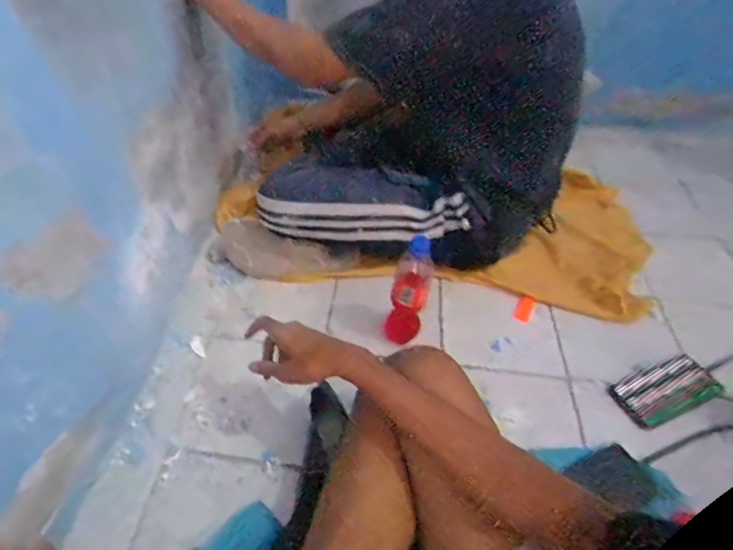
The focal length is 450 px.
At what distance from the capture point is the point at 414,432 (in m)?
0.53

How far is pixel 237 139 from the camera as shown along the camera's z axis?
1017 millimetres

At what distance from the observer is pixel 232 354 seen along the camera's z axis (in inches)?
29.31

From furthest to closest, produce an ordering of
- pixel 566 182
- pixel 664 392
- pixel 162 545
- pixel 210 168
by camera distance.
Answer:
pixel 566 182, pixel 210 168, pixel 664 392, pixel 162 545

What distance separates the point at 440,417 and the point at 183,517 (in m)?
0.36

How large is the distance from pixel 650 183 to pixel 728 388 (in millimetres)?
595

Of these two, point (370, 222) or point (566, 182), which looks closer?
point (370, 222)

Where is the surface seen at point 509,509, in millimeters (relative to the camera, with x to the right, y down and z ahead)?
(148, 247, 489)

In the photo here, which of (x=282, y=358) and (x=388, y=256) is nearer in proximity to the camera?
(x=282, y=358)

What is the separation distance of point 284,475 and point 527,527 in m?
0.31

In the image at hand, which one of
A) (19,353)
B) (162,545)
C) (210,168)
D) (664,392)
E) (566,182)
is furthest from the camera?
(566,182)

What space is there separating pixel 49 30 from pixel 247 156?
22.29 inches

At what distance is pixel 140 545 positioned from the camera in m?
0.54

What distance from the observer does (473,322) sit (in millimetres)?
849

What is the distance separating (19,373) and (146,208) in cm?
32.7

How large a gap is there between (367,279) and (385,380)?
35.8cm

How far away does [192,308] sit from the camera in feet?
2.61

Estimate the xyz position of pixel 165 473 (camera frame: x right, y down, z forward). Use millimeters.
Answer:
(-280, 275, 597)

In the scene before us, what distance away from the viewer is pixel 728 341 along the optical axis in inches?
35.85

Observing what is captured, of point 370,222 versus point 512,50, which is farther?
point 370,222

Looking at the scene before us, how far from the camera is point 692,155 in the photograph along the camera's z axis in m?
1.00

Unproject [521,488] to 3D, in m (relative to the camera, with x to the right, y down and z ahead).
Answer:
(0.163, 0.229, 0.499)

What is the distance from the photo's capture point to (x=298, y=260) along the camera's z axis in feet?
2.83
